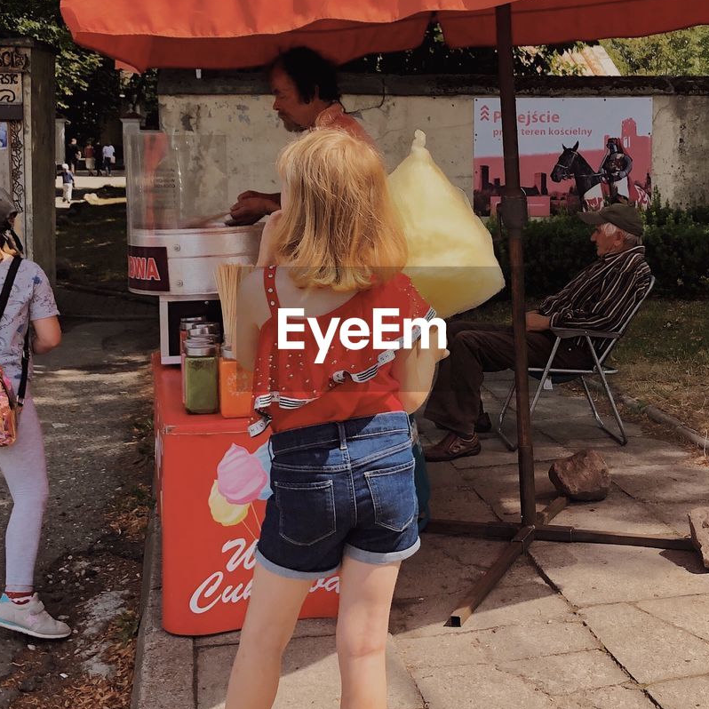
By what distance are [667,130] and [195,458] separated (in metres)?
9.91

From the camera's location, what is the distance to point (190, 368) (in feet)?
12.7

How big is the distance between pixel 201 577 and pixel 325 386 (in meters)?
1.59

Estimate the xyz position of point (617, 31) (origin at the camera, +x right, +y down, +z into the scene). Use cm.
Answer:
(133, -164, 570)

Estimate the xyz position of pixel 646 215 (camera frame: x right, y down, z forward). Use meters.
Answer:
(3.10, -1.48, 11.98)

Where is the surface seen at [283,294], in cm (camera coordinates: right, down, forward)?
(-16, -13, 253)

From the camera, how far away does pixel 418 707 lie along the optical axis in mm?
3335

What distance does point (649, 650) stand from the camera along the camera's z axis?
3.63m

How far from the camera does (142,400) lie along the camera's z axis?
8117 mm

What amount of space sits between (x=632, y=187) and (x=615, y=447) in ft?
22.5

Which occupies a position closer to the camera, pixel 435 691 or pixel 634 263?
pixel 435 691

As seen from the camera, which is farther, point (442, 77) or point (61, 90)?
point (61, 90)

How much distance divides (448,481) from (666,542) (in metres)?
1.32

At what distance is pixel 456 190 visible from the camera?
3.73 metres

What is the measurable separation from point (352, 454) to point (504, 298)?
29.7 feet

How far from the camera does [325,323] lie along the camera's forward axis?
2514mm

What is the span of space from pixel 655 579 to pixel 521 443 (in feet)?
2.35

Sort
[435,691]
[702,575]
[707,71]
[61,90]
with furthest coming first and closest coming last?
[707,71] → [61,90] → [702,575] → [435,691]

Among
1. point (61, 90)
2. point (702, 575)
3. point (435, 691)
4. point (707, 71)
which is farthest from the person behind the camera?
point (707, 71)

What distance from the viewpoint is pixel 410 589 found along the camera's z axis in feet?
13.9

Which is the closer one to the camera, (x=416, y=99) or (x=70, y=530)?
(x=70, y=530)

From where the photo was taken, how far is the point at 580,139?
12.0 meters

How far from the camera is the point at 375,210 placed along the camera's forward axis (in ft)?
8.12
